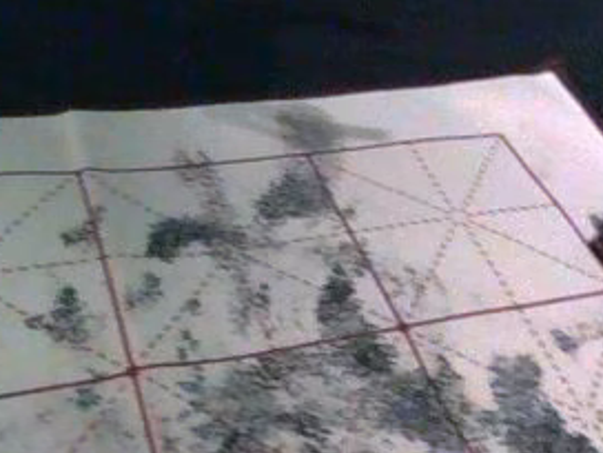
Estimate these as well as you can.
Of the two, the spot at column 41, row 78 and the spot at column 27, row 300, the one nearest the camera is the spot at column 27, row 300.
The nearer to the camera, of the spot at column 244, row 416 and the spot at column 575, row 256, is the spot at column 244, row 416.
The distance between the lens and the spot at column 453, row 9 is 494mm.
distance from the spot at column 355, row 138 to the spot at column 41, row 78 is roughly 141mm
Along the camera's viewing axis, the spot at column 76, row 209 is 330mm out.
